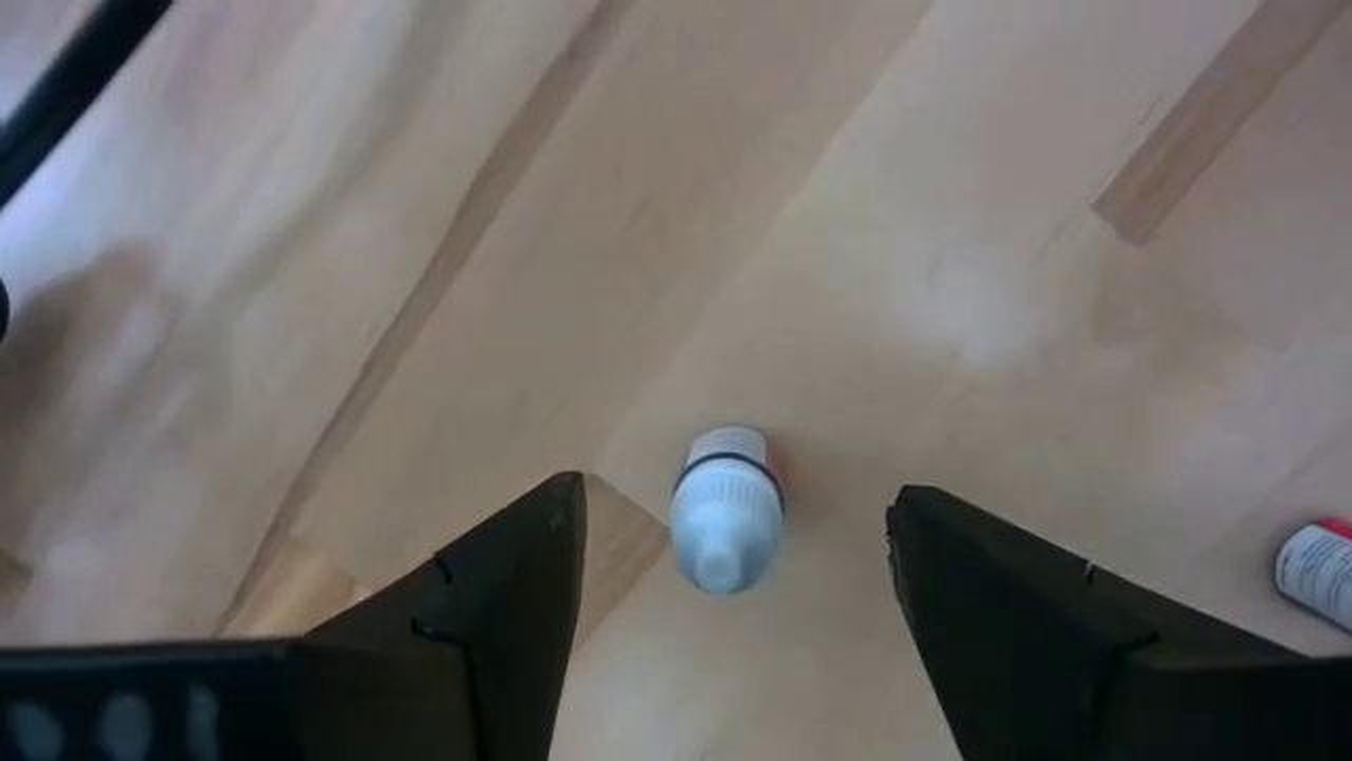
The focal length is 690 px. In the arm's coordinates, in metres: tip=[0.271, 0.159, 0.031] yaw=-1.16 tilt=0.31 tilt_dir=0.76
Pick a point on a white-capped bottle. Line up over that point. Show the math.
White-capped bottle: pixel (725, 508)
Going straight down, the gripper lands at: (745, 506)
Gap right in the image ≈ -0.003 m
Gap up in the image ≈ 0.001 m
Image right, in the arm's axes = (cos(yaw), sin(yaw)) = (cos(-1.16), sin(-1.16)) = (0.399, -0.917)
Image up, in the arm's axes = (-sin(yaw), cos(yaw)) = (0.917, 0.399)
Move = gap right × image right + gap up × image up = -0.003 × (0.399, -0.917) + 0.001 × (0.917, 0.399) = (0.000, 0.003) m
Goal = tip + move = (0.271, 0.159) + (0.000, 0.003) = (0.271, 0.162) m
Distance to move = √(0.000² + 0.003²) = 0.003 m
Lined up before the move (within 0.02 m)? 0.003 < 0.02, so yes
